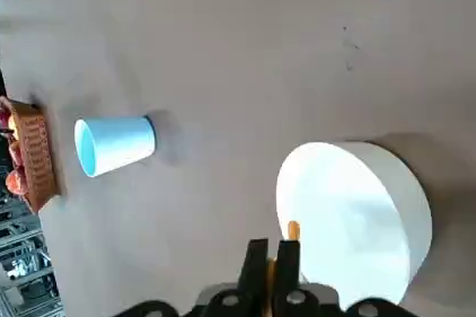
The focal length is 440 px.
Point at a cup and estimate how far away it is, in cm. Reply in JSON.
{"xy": [113, 142], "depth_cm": 54.6}
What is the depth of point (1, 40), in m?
1.31
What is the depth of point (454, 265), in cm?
28.3
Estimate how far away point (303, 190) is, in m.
0.32
